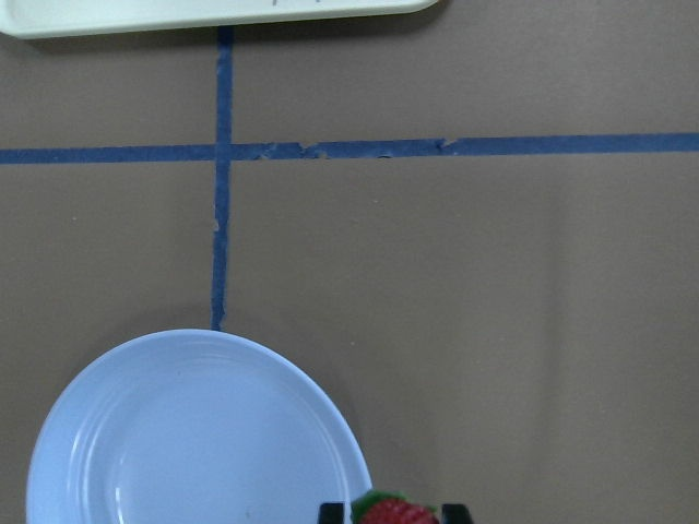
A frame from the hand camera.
Question: Camera-to-spot at pixel (474, 399) range?
Answer: Approximately 27.5 centimetres.

Question: Camera-to-spot at pixel (137, 456) range?
Answer: Approximately 30.0 centimetres.

Question: Camera-to-spot at pixel (3, 341) range?
Answer: Approximately 32.3 centimetres.

Question: Camera-to-spot at pixel (495, 45) range?
Answer: Approximately 28.2 centimetres.

